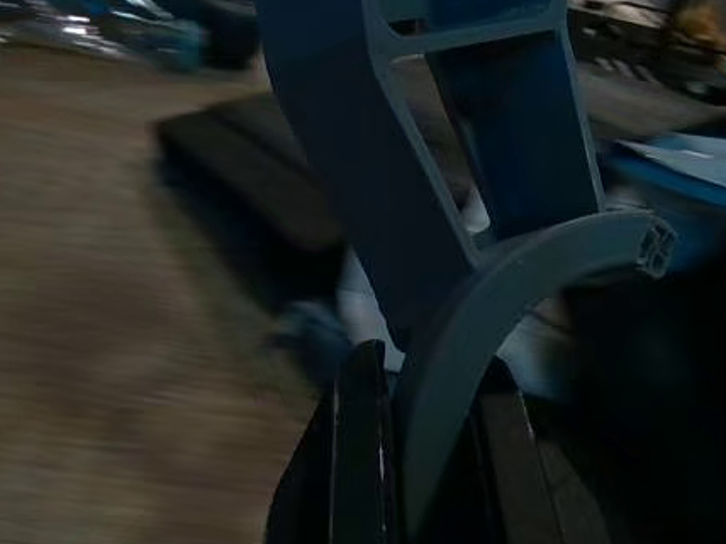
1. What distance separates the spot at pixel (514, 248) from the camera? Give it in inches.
3.5 inches
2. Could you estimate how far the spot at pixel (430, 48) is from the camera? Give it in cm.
9.4 centimeters
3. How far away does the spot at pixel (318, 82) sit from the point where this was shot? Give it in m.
0.093 meters
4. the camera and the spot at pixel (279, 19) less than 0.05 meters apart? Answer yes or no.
no
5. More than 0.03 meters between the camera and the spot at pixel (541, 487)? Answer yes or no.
yes
